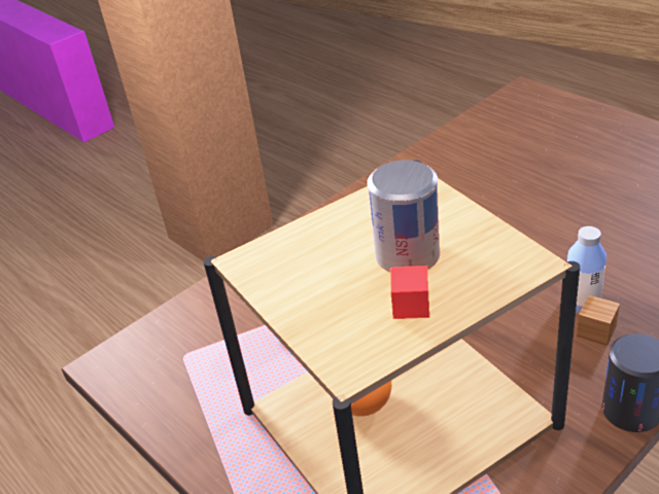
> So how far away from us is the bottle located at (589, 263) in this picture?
116.5 centimetres
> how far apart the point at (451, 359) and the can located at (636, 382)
26.4 centimetres
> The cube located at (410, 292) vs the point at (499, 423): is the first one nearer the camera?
yep
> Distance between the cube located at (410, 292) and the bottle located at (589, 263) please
43.1 centimetres
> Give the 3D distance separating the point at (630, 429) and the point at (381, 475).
32.2 centimetres
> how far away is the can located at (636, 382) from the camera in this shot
98.7 centimetres
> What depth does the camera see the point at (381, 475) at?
102.5 centimetres
